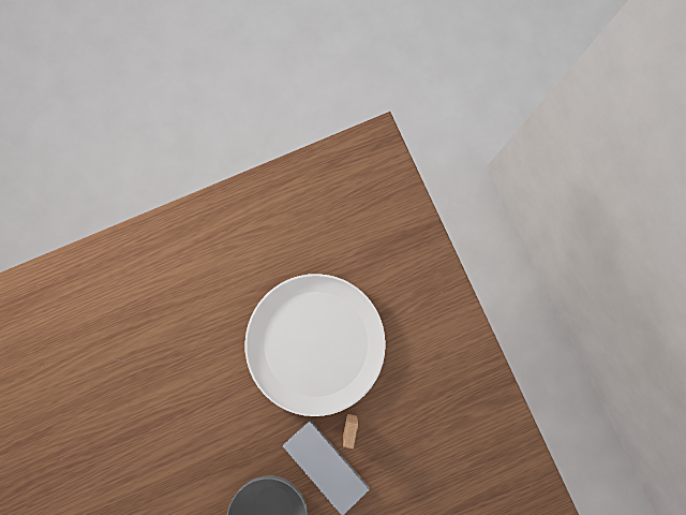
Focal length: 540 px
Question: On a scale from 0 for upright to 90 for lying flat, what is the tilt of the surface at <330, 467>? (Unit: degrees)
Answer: 90 deg

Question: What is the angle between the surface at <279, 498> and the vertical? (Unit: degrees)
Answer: 90 deg

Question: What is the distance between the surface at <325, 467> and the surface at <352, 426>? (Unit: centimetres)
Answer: 7.1 cm

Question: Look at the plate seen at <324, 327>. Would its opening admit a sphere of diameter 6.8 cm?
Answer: Yes

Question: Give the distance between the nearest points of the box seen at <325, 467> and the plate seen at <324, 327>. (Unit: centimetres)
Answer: 0.8 cm

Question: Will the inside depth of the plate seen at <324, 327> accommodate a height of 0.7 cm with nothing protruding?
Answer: Yes

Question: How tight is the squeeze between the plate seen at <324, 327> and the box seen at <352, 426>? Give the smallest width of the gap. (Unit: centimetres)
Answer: 0.8 cm

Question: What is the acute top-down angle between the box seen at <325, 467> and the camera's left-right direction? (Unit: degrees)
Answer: 48 deg

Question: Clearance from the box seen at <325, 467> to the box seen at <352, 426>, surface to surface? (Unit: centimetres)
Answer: 1.4 cm

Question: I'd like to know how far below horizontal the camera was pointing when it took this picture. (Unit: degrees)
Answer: 82 deg

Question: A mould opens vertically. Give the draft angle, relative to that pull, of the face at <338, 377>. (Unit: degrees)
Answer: 90 deg

